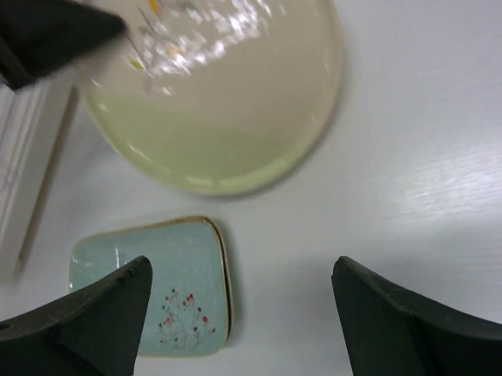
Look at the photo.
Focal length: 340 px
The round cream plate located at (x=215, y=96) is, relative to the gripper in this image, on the left.
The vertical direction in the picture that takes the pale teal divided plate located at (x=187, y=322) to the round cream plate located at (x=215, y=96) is up.
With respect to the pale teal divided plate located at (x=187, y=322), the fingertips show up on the right side of the frame.
